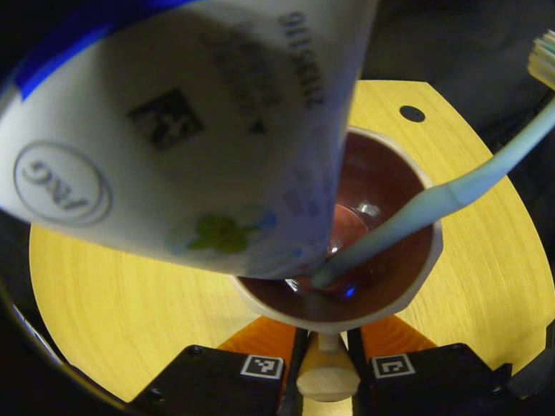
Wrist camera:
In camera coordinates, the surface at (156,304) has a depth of 224mm.
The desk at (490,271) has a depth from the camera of 184mm.
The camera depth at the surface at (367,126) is 302mm.
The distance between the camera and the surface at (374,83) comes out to 358mm.
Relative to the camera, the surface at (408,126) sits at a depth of 299mm.
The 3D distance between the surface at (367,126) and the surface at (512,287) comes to 346mm.
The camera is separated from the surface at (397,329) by 80mm.
